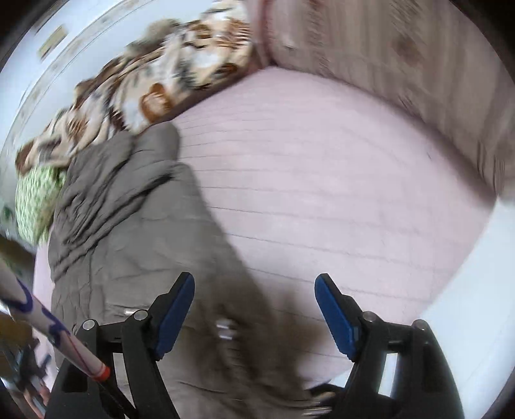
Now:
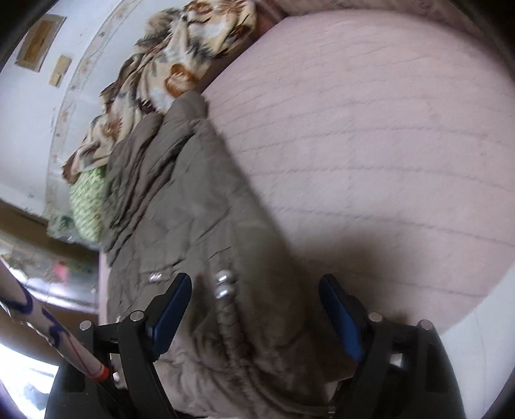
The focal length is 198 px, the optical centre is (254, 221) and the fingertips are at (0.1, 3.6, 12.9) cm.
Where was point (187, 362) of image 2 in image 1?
[180, 389]
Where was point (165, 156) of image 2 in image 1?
[138, 189]
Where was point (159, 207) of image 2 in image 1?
[129, 241]
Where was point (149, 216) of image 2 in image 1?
[115, 246]
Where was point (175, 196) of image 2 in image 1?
[154, 238]
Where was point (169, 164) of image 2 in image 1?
[139, 197]
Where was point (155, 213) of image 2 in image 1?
[124, 246]
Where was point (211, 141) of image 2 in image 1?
[195, 196]
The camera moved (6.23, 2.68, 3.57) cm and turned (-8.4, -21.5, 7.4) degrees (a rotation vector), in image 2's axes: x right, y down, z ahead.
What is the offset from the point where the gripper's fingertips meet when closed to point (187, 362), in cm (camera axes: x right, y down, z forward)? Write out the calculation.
In image 1: (180, 389)
Lens distortion: large, but it has little effect on this depth
With the camera's turn undone = (180, 389) rotated by (8.4, 21.5, -7.4) degrees = (278, 341)
Disparity in x = 278 − 187 = 91 px
Pixels from centre = 278 − 254 = 24 px
Depth = (focal length × move right − pixels from centre × move ahead) / disparity = (198 × 6.23 − 24 × 3.57) / 91 = (1233.54 − 85.68) / 91 = 1147.86 / 91 = 12.6 cm
Right of the camera ≈ -5.6 cm
Down from the camera ≈ 11.6 cm
Offset = (right, down, depth) − fingertips = (-5.6, 11.6, 12.6) − (0.1, 3.6, 12.9) = (-5.7, 8.0, -0.3) cm
If I closed now, would that point be between the fingertips? no
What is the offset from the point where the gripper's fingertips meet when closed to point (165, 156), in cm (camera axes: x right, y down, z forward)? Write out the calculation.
In image 1: (138, 189)
Lens distortion: too large to triangulate
Depth by eye ≈ 29.2 cm
Right of the camera ≈ -14.9 cm
Down from the camera ≈ -10.9 cm
Offset = (right, down, depth) − fingertips = (-14.9, -10.9, 29.2) − (0.1, 3.6, 12.9) = (-15.0, -14.5, 16.3) cm
If I closed now, would that point be between the fingertips? no
